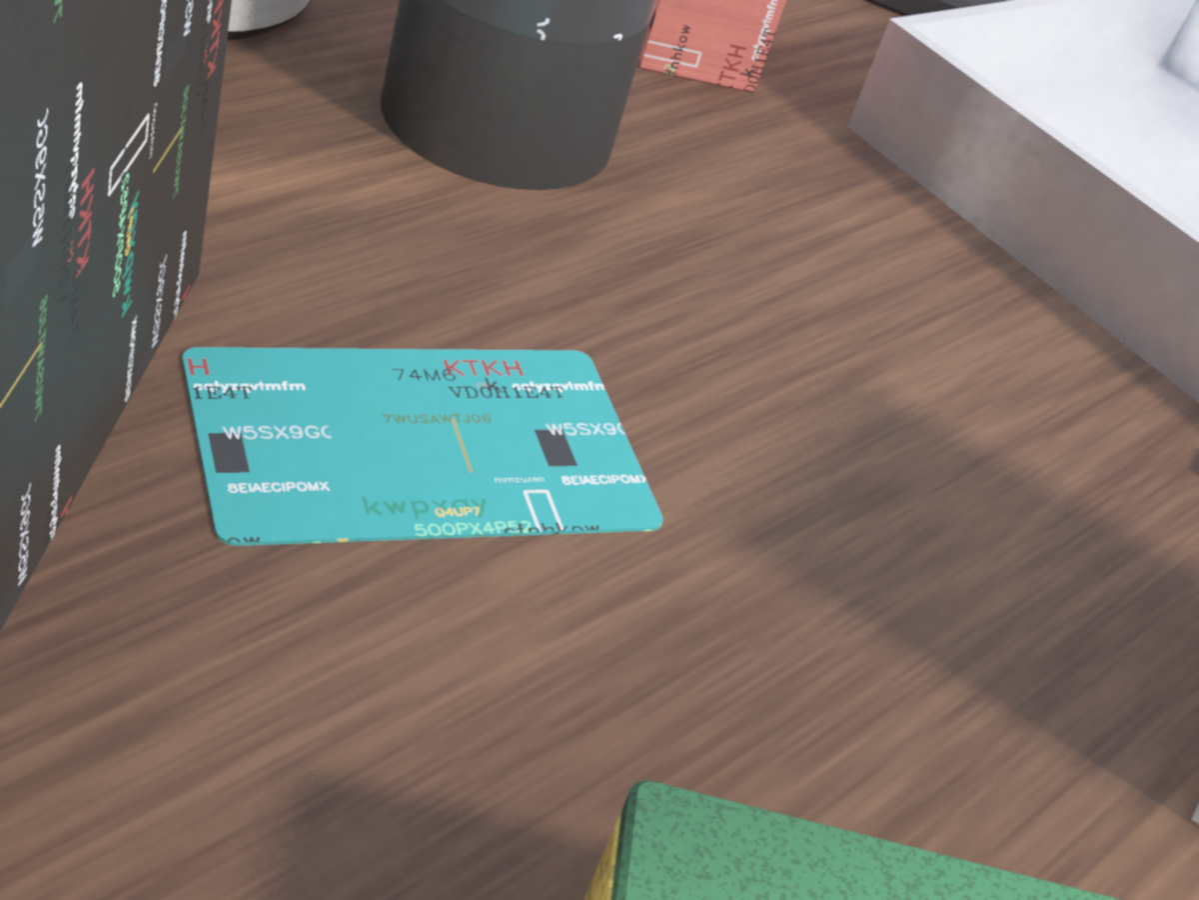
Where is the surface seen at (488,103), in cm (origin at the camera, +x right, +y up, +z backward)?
(-2.6, 8.1, -38.9)

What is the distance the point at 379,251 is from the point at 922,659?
148mm

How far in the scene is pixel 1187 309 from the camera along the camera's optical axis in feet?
1.329

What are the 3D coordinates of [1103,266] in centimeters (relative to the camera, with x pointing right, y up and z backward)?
(12.7, 4.6, -42.0)

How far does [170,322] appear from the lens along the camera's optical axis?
1.086 feet

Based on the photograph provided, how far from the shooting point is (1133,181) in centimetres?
48.6

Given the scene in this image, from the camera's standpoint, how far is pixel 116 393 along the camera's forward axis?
30.1 cm

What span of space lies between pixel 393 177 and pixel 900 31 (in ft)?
0.490

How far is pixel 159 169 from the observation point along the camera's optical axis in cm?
28.7

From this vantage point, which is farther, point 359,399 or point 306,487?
point 359,399

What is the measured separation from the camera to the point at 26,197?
8.59 inches

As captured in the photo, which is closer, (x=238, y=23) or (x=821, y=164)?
(x=238, y=23)

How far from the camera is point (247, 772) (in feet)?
0.846

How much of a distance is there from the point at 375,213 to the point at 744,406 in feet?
0.314

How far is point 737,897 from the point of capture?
0.707 ft

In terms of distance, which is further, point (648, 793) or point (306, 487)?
point (306, 487)

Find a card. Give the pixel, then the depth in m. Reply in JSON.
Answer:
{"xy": [410, 445], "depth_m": 0.323}

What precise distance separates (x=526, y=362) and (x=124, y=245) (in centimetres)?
9.9
